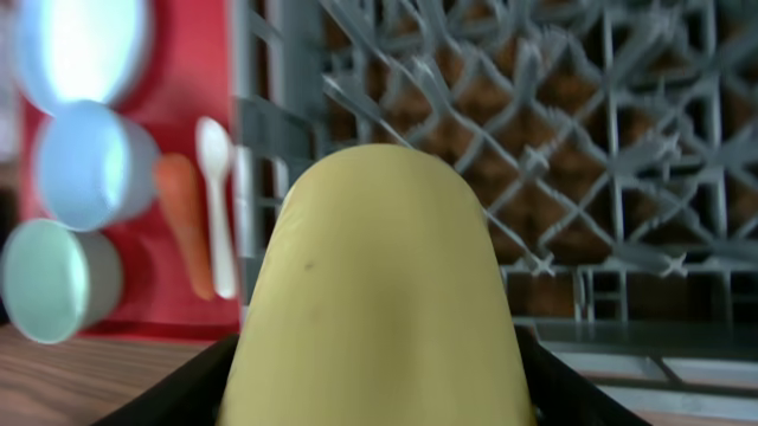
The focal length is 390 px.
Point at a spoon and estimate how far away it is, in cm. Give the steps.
Pixel: (214, 143)
Edge pixels: (212, 120), (225, 298)
Apparent size = sqrt((225 - 212)^2 + (298 - 120)^2) = 178 px
True size ≈ 15.7 cm
Distance from the camera = focal length * true size / apparent size = 390 * 15.7 / 178 = 34.4 cm
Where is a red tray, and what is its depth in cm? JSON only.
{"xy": [180, 94], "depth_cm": 36.3}
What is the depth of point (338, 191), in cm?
9.5
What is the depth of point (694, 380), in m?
0.18
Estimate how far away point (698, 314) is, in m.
0.23
